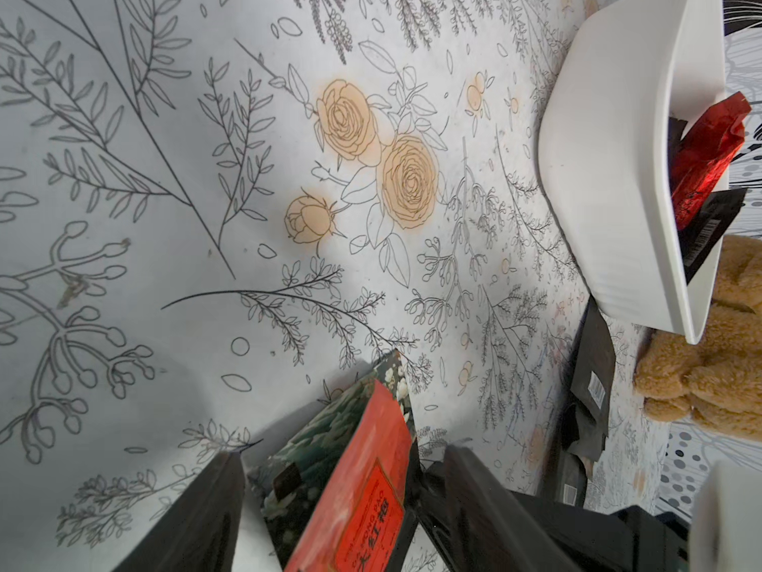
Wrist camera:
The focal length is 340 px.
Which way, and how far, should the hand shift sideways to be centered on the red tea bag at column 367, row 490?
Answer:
Right 11 mm.
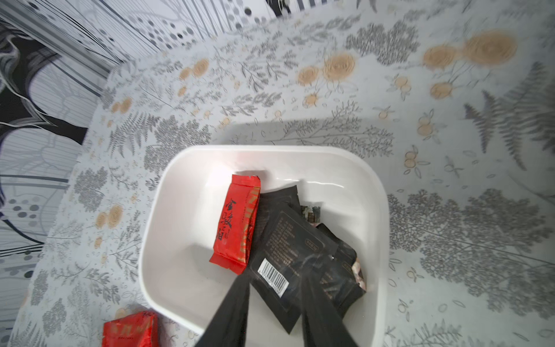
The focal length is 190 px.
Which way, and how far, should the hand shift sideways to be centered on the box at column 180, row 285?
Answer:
Left 111 mm.
